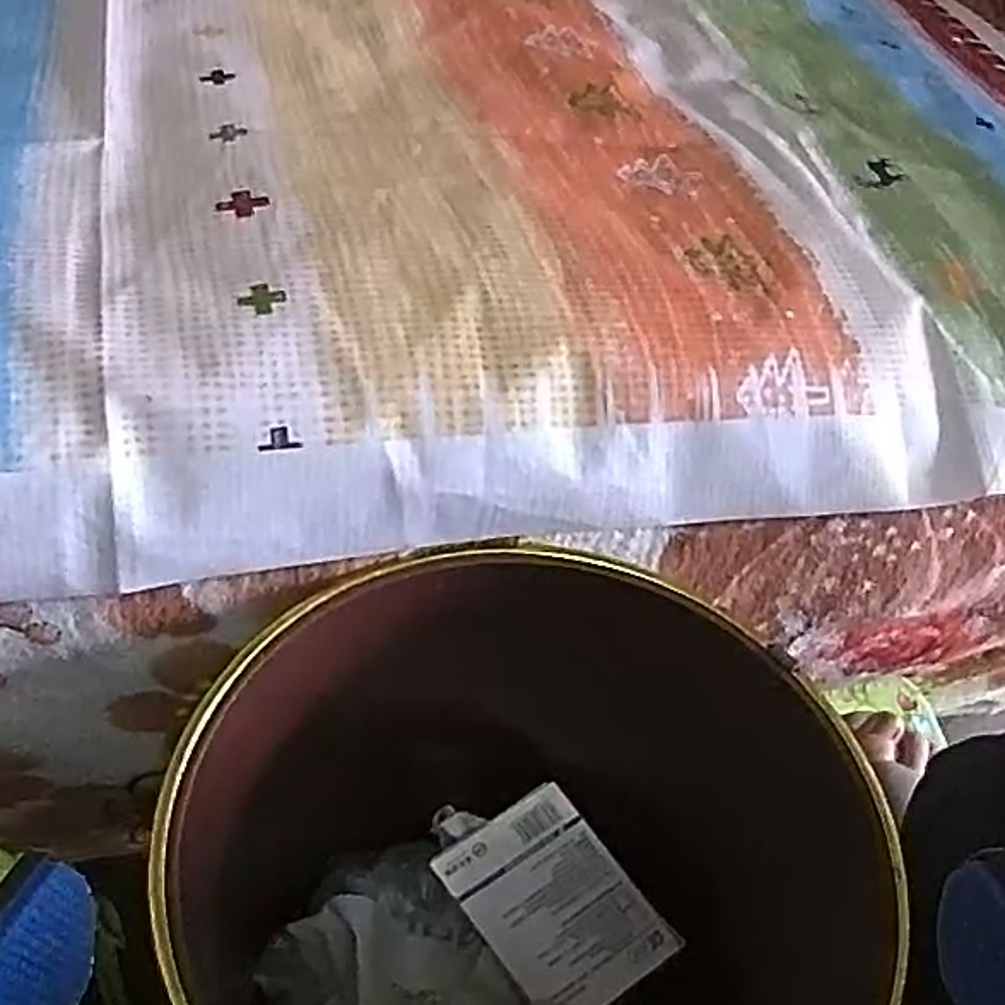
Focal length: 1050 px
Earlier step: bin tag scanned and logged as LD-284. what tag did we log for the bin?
The bin tag was logged as LD-284.
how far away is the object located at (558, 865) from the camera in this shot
Around 18.0 inches.
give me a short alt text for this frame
Round bin with discarded box beside colourful cloth
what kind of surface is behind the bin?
layered patterned fabric coverings
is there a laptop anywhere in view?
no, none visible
